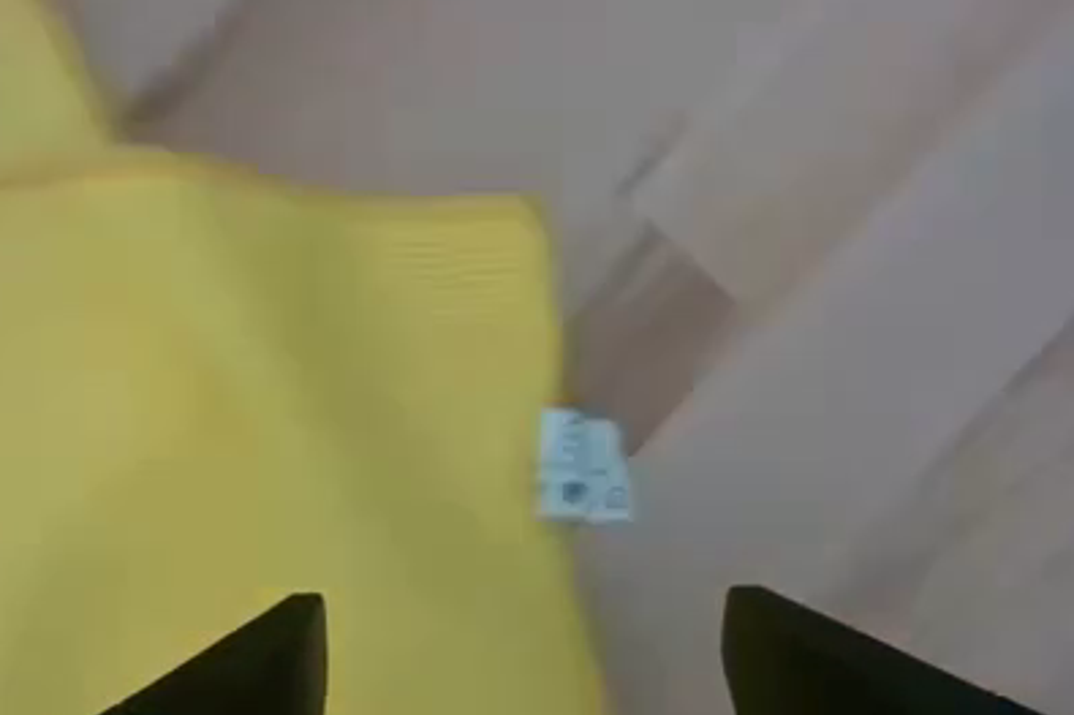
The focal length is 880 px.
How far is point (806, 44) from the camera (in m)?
0.181
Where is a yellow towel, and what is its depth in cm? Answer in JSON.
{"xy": [31, 390], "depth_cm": 18.7}
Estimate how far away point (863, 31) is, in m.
0.180
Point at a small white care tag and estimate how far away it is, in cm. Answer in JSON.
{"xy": [580, 477], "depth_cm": 17.1}
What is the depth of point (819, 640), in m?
0.087
